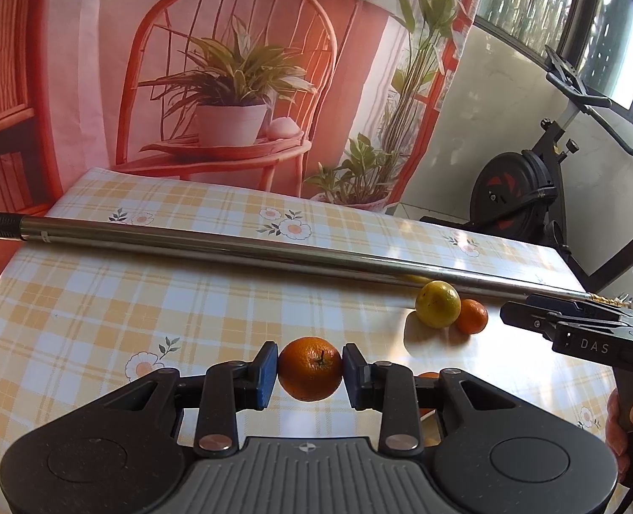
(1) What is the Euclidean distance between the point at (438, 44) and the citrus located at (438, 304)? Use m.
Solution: 0.780 metres
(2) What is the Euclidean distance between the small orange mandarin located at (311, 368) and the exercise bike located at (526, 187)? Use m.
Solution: 1.285 metres
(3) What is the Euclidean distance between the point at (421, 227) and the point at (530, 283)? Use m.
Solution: 0.185 metres
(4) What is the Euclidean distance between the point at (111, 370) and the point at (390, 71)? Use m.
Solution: 0.798 metres
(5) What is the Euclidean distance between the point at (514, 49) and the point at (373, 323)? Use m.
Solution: 1.517 metres
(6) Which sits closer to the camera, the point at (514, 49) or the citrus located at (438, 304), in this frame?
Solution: the citrus located at (438, 304)
